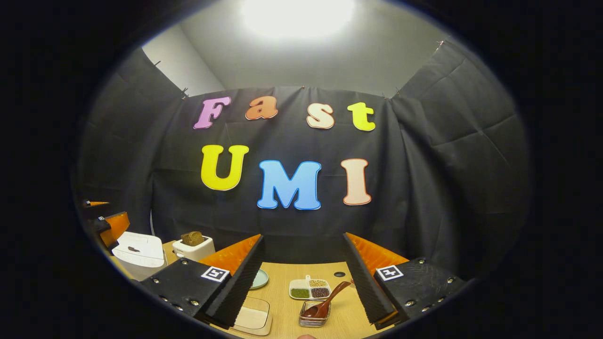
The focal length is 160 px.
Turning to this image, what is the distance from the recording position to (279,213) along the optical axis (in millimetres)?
792

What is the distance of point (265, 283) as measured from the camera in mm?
436

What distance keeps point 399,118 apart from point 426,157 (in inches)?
17.86

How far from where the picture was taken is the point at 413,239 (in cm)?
54.7

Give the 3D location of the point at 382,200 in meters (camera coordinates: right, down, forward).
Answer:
(0.481, 0.197, 0.797)

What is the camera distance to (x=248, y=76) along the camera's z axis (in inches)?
71.60

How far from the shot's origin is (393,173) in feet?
2.616

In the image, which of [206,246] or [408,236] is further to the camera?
[408,236]

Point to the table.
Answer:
[282,310]

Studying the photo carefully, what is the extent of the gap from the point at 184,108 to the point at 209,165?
2.249 ft

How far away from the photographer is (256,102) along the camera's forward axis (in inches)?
38.18

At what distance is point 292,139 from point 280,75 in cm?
166.1

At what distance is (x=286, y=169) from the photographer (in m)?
0.856

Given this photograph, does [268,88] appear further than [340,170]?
Yes

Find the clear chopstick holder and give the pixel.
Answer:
(314,323)

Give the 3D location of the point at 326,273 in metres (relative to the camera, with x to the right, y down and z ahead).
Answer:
(0.115, 0.541, 0.548)

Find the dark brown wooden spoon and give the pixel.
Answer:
[323,306]

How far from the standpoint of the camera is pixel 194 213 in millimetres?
741

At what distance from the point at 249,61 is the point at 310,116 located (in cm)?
170.2

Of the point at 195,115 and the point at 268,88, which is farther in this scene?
the point at 268,88
